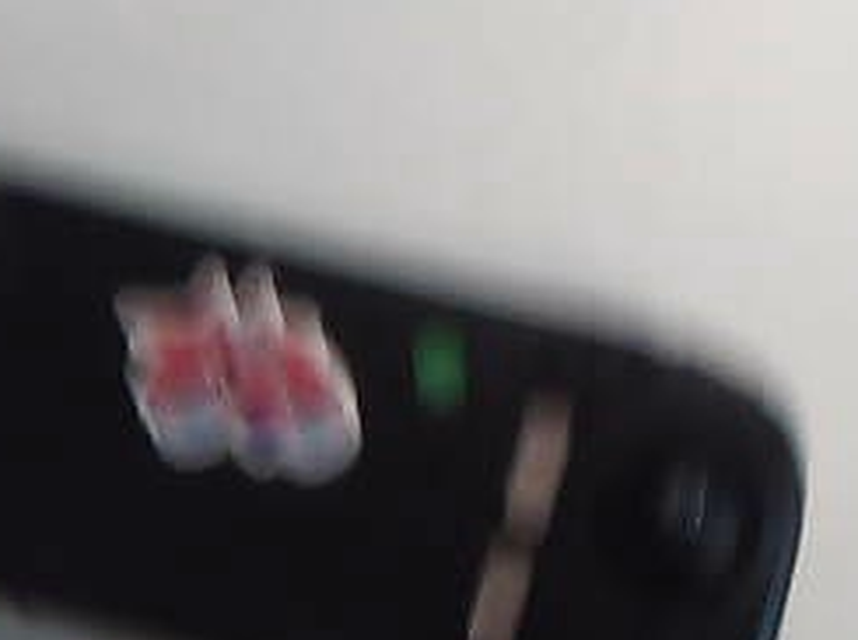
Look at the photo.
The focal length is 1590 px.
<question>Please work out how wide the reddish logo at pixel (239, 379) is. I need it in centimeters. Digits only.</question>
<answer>3.9</answer>
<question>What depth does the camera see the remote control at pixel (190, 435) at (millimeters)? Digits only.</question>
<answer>312</answer>
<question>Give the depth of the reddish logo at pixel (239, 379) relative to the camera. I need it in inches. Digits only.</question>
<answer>12.3</answer>
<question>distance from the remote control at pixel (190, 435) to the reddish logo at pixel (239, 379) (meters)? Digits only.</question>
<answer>0.014</answer>
